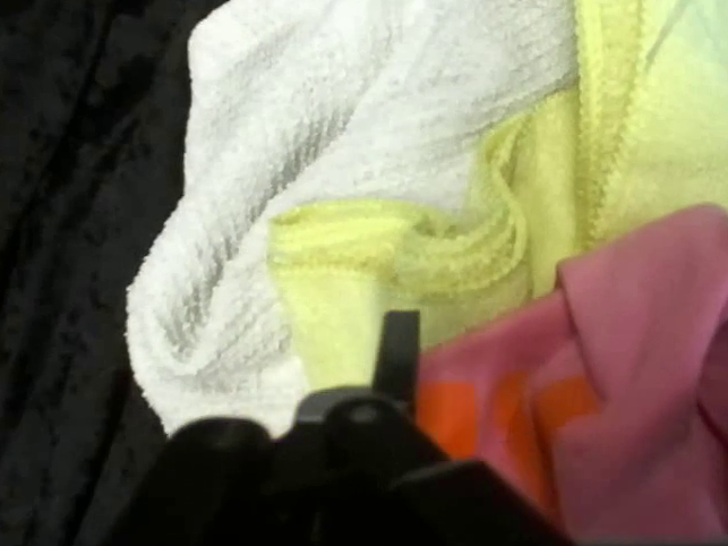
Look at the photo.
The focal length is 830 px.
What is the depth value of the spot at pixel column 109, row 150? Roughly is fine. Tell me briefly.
Measured from the camera, the spot at pixel column 109, row 150 is 31 centimeters away.
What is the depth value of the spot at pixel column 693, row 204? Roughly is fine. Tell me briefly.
Measured from the camera, the spot at pixel column 693, row 204 is 18 centimeters away.
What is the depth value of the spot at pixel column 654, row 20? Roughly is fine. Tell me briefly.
Measured from the camera, the spot at pixel column 654, row 20 is 18 centimeters away.
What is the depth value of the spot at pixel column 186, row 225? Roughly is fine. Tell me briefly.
Measured from the camera, the spot at pixel column 186, row 225 is 26 centimeters away.
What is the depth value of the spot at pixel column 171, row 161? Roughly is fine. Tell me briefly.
Measured from the camera, the spot at pixel column 171, row 161 is 30 centimeters away.
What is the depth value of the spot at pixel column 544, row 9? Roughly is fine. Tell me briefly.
Measured from the camera, the spot at pixel column 544, row 9 is 23 centimeters away.
